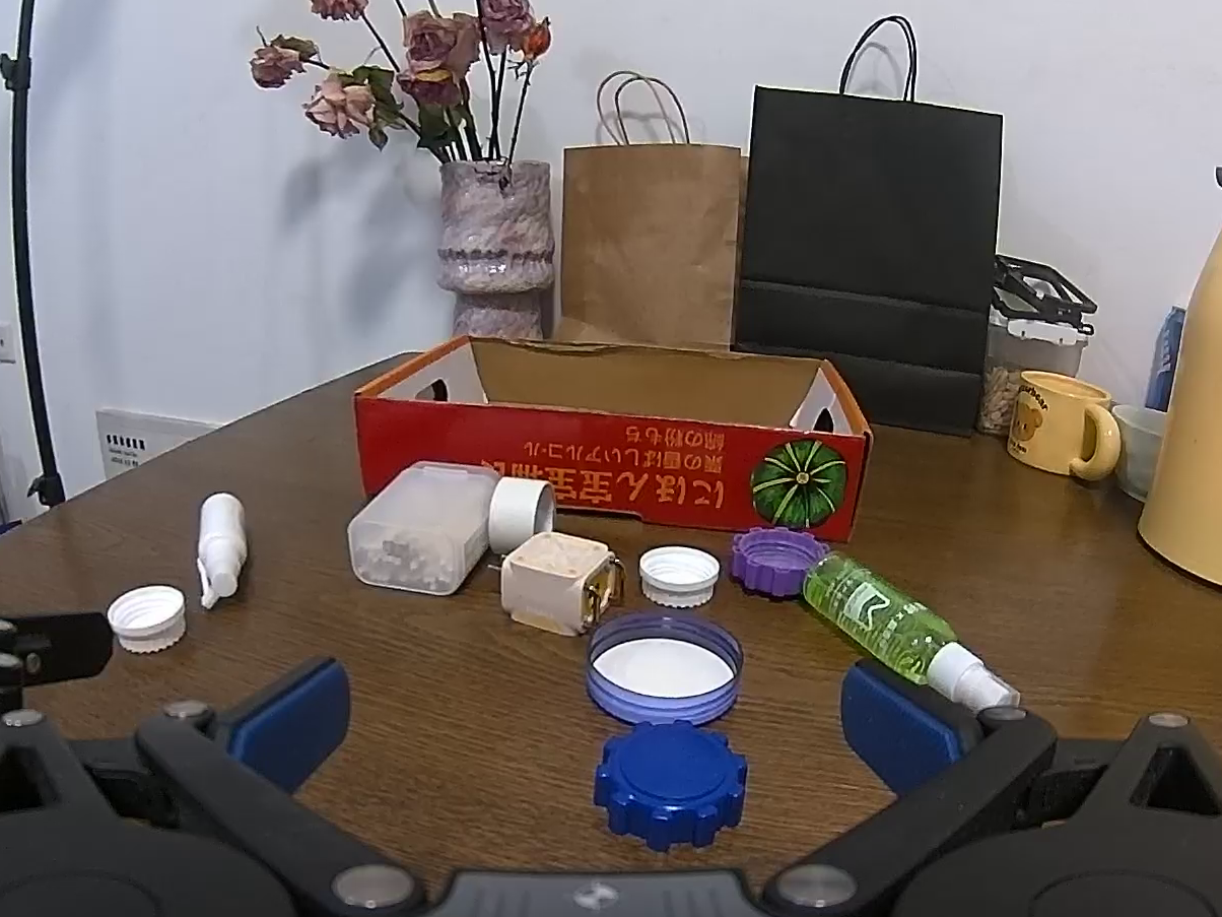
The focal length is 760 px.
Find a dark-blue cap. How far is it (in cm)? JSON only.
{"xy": [666, 782], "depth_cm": 24.2}
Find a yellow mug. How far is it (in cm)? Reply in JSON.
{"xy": [1066, 429], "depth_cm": 59.3}
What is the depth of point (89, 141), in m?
1.055
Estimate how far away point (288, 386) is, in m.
1.088
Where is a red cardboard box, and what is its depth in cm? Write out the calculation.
Location: (694, 438)
Edge pixels: (355, 407), (867, 453)
Span in the image = √((867 - 355)² + (453 - 407)²) = 514 px
True span ≈ 32.9 cm
Distance = focal length × true span / span in the image = 760 × 32.9 / 514 = 48.6 cm
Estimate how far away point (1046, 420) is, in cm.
60.2
